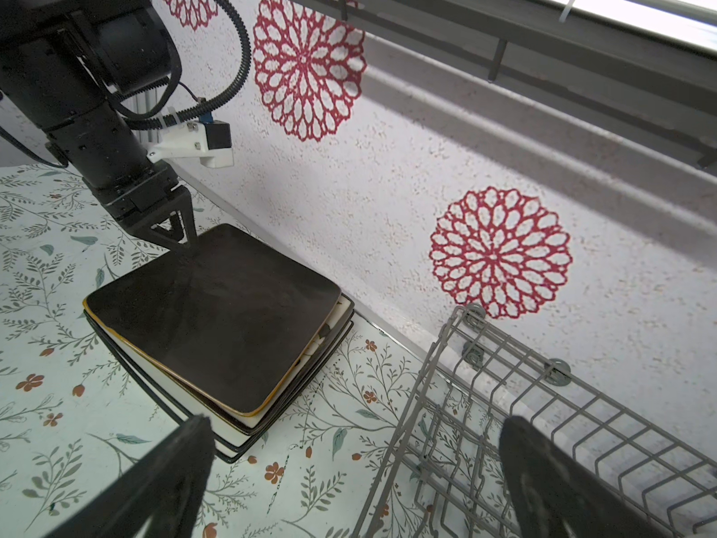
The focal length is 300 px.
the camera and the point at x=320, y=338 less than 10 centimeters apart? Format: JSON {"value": false}
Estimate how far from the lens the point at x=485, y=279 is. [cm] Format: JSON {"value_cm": 41.5}
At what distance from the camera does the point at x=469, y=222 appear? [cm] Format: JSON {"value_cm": 39.8}
